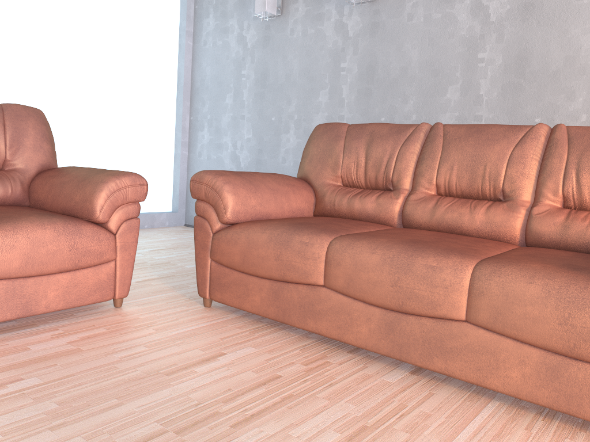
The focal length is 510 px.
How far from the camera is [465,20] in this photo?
332 centimetres

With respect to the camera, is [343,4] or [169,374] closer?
[169,374]

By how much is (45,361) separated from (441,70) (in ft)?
9.56

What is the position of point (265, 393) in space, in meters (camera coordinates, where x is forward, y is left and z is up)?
(1.59, 0.09, -0.54)

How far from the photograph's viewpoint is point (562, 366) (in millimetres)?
1479

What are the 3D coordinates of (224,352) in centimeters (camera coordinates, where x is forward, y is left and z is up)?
(190, 26, -49)

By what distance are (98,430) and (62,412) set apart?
149mm

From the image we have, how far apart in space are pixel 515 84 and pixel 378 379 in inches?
88.3

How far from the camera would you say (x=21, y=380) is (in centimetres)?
157

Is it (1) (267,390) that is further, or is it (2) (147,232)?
(2) (147,232)

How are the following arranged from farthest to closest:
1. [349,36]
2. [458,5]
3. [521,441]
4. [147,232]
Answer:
1. [147,232]
2. [349,36]
3. [458,5]
4. [521,441]

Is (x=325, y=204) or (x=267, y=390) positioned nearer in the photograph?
(x=267, y=390)

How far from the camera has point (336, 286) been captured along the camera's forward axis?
76.2 inches

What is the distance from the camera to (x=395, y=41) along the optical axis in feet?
11.9

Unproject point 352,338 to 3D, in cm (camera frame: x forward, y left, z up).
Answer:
(191, -21, -44)

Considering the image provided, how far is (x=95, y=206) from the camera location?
2.16 metres

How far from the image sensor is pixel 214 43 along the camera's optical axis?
4751mm

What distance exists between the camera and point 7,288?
6.29 feet

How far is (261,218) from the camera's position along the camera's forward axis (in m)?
2.45

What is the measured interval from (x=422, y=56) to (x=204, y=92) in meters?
2.21

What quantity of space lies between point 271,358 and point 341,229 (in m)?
0.62

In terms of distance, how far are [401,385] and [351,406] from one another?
10.1 inches

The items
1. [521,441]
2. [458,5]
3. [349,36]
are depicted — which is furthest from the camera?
[349,36]
